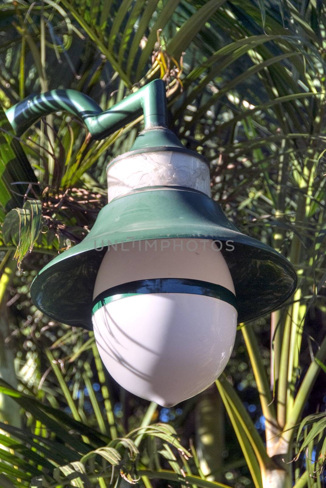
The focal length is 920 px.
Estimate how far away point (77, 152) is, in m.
2.076
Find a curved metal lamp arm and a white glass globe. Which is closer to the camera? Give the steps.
Curved metal lamp arm: pixel (92, 110), depth ≈ 159.6 cm
White glass globe: pixel (165, 321), depth ≈ 135.0 cm
Comparison: 135.0 < 159.6
Closer: white glass globe
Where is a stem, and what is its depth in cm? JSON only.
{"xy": [260, 377], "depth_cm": 214.3}
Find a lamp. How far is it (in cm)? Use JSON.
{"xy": [157, 258], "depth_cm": 139.0}
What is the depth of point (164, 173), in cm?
144.8
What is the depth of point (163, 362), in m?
1.351
